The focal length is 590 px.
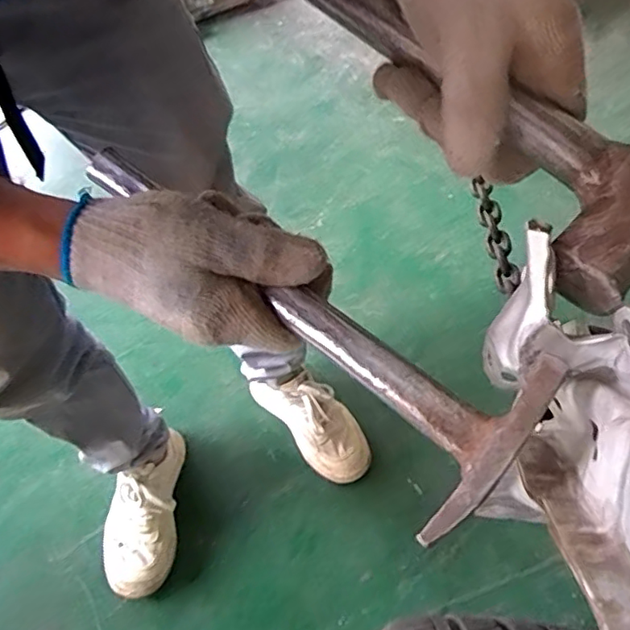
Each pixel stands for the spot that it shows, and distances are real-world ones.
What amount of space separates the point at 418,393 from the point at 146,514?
2.309ft

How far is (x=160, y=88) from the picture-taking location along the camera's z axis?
1.839 ft

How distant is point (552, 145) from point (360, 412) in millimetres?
805

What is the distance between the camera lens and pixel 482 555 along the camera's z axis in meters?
0.88

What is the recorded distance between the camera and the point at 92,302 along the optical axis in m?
1.23

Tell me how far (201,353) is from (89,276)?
32.33 inches

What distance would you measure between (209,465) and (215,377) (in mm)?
160

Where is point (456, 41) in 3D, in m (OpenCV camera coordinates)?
(0.061, -0.119, 0.256)

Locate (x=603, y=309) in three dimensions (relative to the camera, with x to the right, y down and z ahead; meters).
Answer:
(0.130, -0.002, 0.265)

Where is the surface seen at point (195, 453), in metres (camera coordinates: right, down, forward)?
(-0.208, 0.241, 1.021)

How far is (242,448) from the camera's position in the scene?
1017 millimetres

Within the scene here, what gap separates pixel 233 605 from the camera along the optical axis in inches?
33.45

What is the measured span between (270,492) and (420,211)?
0.81 metres

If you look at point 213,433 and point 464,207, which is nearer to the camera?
point 213,433

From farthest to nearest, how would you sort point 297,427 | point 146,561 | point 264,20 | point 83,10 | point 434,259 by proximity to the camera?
point 264,20
point 434,259
point 297,427
point 146,561
point 83,10

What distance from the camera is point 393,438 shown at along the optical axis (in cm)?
100.7

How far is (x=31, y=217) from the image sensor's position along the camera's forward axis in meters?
0.30

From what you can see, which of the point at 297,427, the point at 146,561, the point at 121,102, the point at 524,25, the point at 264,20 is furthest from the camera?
the point at 264,20

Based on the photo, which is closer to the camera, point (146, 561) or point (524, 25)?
point (524, 25)

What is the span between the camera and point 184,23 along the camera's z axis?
57.8cm

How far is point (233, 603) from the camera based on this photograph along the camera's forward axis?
0.85 m

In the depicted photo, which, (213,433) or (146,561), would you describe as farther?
(213,433)

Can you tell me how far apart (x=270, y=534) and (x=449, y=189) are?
92.8cm
